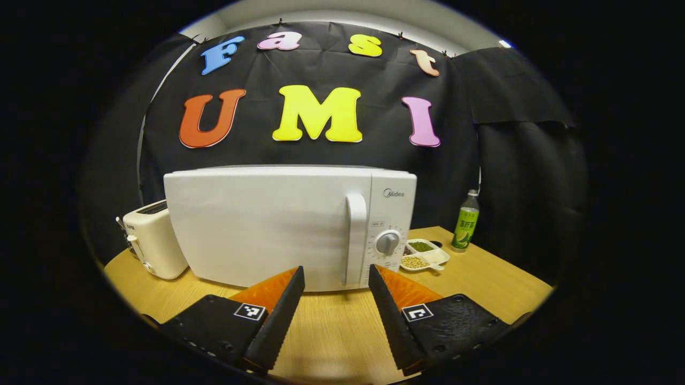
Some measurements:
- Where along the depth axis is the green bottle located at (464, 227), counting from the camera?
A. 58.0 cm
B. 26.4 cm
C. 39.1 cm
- C
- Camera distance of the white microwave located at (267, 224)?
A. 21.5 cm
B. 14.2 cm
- A
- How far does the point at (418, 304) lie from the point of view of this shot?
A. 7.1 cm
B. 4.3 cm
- A
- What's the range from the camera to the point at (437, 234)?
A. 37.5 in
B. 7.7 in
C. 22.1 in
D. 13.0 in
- C
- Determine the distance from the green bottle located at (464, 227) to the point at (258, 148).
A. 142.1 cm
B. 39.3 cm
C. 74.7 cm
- C
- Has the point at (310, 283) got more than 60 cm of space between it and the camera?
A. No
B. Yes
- A
